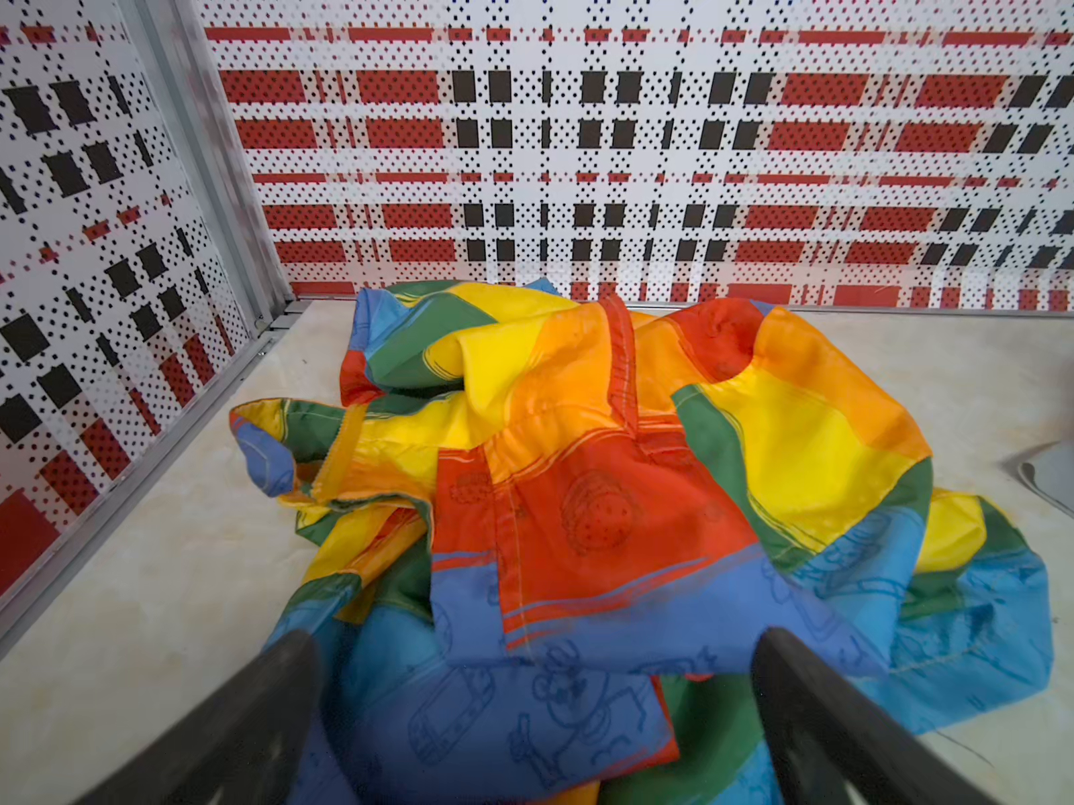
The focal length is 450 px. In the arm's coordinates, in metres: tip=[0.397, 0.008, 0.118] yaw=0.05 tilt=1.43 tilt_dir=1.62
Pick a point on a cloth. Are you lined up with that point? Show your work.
Cloth: pixel (585, 490)
Going straight down, the gripper lands at: (535, 798)
Error right in the picture ≈ 0.020 m
Error up in the picture ≈ 0.065 m
Picture right, in the arm's axes = (cos(yaw), sin(yaw)) = (cos(0.05), sin(0.05)) = (0.999, 0.050)
Picture up, in the arm's axes = (-sin(yaw), cos(yaw)) = (-0.050, 0.999)
Move = error right × picture right + error up × picture up = 0.020 × (0.999, 0.050) + 0.065 × (-0.050, 0.999) = (0.017, 0.066) m
Target = tip + move = (0.397, 0.008) + (0.017, 0.066) = (0.414, 0.074) m
Length of the move = √(0.017² + 0.066²) = 0.068 m
Lined up (within 0.02 m)? 0.068 ≥ 0.02, so no
